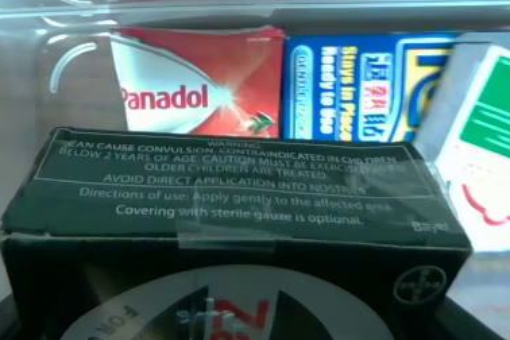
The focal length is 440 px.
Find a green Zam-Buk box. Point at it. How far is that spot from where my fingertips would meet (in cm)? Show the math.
Where the fingertips would meet: pixel (207, 282), depth: about 9.5 cm
Green Zam-Buk box: pixel (209, 252), depth: about 5.7 cm
Forward = object depth - fingertip depth = 5.7 - 9.5 = -3.8 cm
Right of the fingertips: about 0.1 cm
Down from the fingertips: about -1.8 cm
Straight-line distance = sqrt(forward^2 + right^2 + down^2) = sqrt((-3.8)^2 + 0.1^2 + (-1.8)^2) = 4.2 cm
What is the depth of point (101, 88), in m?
0.214
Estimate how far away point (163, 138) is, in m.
0.075
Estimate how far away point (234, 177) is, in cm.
6.7
